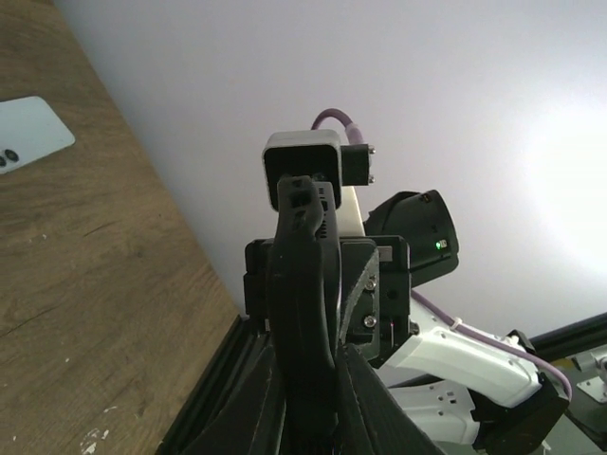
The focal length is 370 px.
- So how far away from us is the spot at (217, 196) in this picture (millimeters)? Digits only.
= 720
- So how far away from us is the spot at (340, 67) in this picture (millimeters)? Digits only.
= 632
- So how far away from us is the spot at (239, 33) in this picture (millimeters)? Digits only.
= 639
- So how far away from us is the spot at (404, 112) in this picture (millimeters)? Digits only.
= 634
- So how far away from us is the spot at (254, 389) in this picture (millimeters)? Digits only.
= 68
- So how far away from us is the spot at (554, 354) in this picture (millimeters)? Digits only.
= 708
